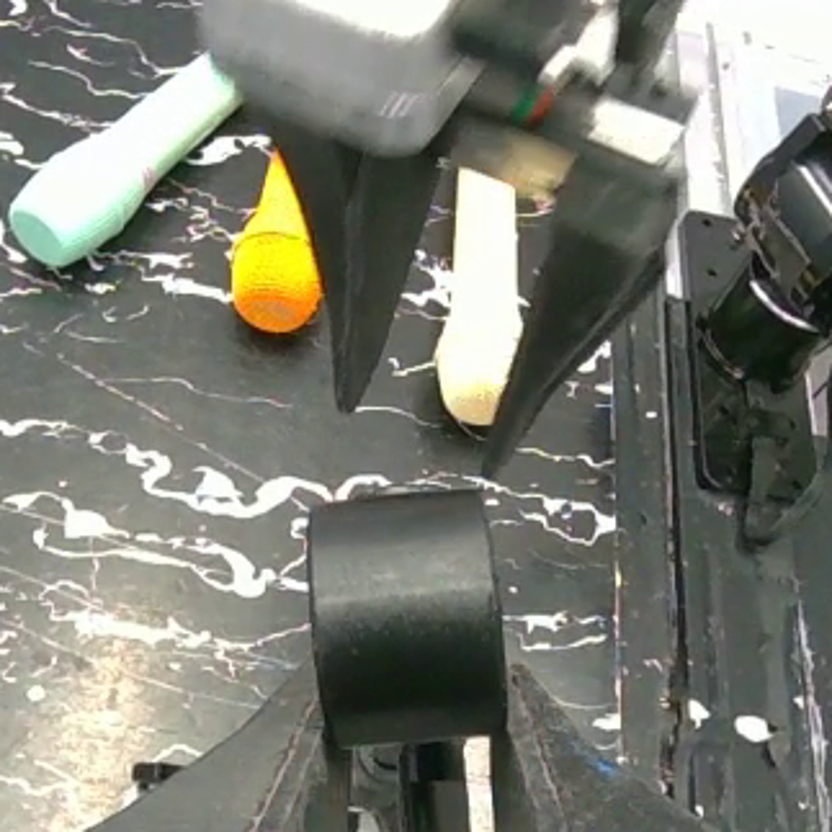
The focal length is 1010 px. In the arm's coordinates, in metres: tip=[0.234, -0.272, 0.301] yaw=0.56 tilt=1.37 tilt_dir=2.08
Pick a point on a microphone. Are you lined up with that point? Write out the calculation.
Microphone: at (81, 199)
Where the gripper would land if lowered straight down: (419, 680)
Gap right in the picture ≈ -0.118 m
Gap up in the picture ≈ 0.327 m
Picture right, in the arm's axes = (cos(yaw), sin(yaw)) = (cos(0.56), sin(0.56)) = (0.847, 0.531)
Picture up, in the arm's axes = (-sin(yaw), cos(yaw)) = (-0.531, 0.847)
Move = gap right × picture right + gap up × picture up = -0.118 × (0.847, 0.531) + 0.327 × (-0.531, 0.847) = (-0.274, 0.214) m
Target = tip + move = (0.234, -0.272) + (-0.274, 0.214) = (-0.040, -0.058) m
Length of the move = √((-0.274)² + 0.214²) = 0.348 m
Lined up (within 0.02 m)? 0.348 ≥ 0.02, so no
